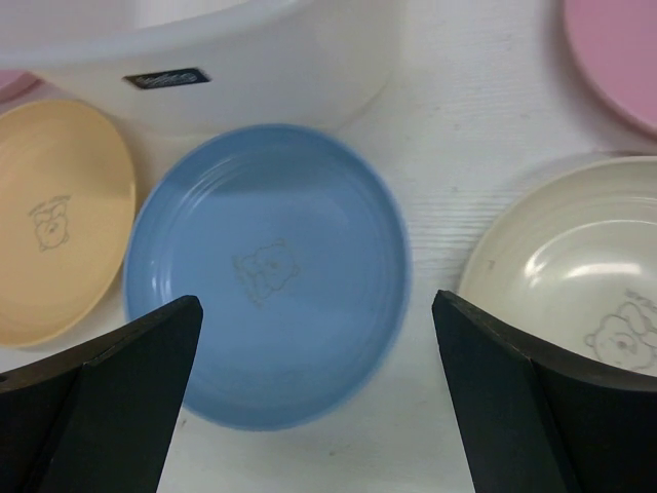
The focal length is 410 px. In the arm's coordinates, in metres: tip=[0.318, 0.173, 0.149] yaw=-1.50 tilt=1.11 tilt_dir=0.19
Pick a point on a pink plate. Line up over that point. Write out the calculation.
Pink plate: at (612, 33)
Spot straight below the gripper: (368, 319)
Gap right in the image: about 0.166 m
Gap up in the image: about 0.178 m
Image right, in the arm's axes = (cos(yaw), sin(yaw)) = (cos(-1.50), sin(-1.50)) = (0.071, -0.997)
Image up, in the arm's axes = (-sin(yaw), cos(yaw)) = (0.997, 0.071)
Move = gap right * image right + gap up * image up = 0.166 * (0.071, -0.997) + 0.178 * (0.997, 0.071) = (0.189, -0.153) m
New position = tip + move = (0.318, 0.173) + (0.189, -0.153) = (0.507, 0.020) m
Length of the move = sqrt(0.189^2 + (-0.153)^2) = 0.243 m
Lined up before moving (within 0.02 m)? 0.243 >= 0.02, so no
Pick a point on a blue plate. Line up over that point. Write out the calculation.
Blue plate: at (272, 225)
Spot straight below the gripper: (368, 319)
Gap right in the image: about -0.066 m
Gap up in the image: about 0.068 m
Image right, in the arm's axes = (cos(yaw), sin(yaw)) = (cos(-1.50), sin(-1.50)) = (0.071, -0.997)
Image up, in the arm's axes = (-sin(yaw), cos(yaw)) = (0.997, 0.071)
Move = gap right * image right + gap up * image up = -0.066 * (0.071, -0.997) + 0.068 * (0.997, 0.071) = (0.063, 0.071) m
New position = tip + move = (0.318, 0.173) + (0.063, 0.071) = (0.381, 0.244) m
Length of the move = sqrt(0.063^2 + 0.071^2) = 0.095 m
Lined up before moving (within 0.02 m)? 0.095 >= 0.02, so no
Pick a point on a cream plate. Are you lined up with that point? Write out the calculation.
Cream plate: at (67, 174)
Spot straight below the gripper: (368, 319)
Gap right in the image: about -0.251 m
Gap up in the image: about 0.127 m
Image right, in the arm's axes = (cos(yaw), sin(yaw)) = (cos(-1.50), sin(-1.50)) = (0.071, -0.997)
Image up, in the arm's axes = (-sin(yaw), cos(yaw)) = (0.997, 0.071)
Move = gap right * image right + gap up * image up = -0.251 * (0.071, -0.997) + 0.127 * (0.997, 0.071) = (0.109, 0.259) m
New position = tip + move = (0.318, 0.173) + (0.109, 0.259) = (0.427, 0.432) m
Length of the move = sqrt(0.109^2 + 0.259^2) = 0.281 m
Lined up (within 0.02 m)? 0.281 >= 0.02, so no
